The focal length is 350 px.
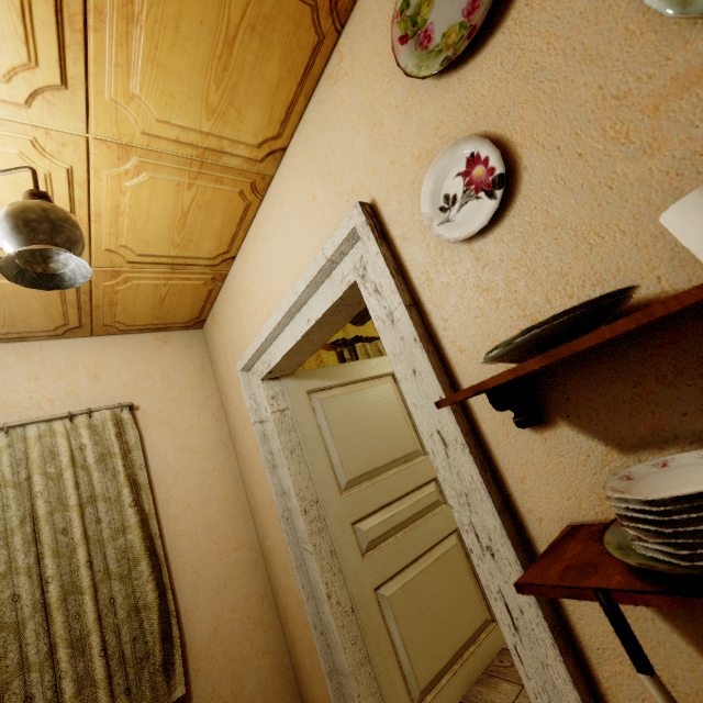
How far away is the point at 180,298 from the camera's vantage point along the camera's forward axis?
250 cm

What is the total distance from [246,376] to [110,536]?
3.95ft

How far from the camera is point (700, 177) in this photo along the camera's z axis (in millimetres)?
641

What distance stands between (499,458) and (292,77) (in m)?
1.59

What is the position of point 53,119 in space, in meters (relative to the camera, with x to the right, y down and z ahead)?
(-1.05, -0.82, 1.23)

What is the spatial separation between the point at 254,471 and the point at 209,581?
728 mm

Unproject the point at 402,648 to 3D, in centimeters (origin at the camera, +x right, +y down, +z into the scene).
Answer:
(28, 165, 195)

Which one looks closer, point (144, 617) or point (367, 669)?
point (367, 669)

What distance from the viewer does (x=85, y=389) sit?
239 cm

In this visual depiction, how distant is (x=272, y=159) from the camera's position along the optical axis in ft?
5.62

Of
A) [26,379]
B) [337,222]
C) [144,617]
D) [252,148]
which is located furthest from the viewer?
[26,379]

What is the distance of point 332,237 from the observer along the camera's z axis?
54.9 inches

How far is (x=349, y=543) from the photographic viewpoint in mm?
2035

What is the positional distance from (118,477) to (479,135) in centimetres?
254

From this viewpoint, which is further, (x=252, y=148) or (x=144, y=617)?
(x=144, y=617)

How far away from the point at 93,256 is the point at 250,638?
253 centimetres

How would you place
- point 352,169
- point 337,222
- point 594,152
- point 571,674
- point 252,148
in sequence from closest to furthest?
point 594,152 → point 571,674 → point 352,169 → point 337,222 → point 252,148

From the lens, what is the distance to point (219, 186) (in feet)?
5.71

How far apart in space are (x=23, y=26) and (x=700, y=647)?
2266mm

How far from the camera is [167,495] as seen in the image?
7.82 feet

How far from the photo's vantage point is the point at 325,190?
1.49 meters

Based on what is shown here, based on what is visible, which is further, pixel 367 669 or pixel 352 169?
pixel 367 669

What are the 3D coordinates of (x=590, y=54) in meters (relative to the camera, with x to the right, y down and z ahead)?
(0.51, -0.63, 0.74)
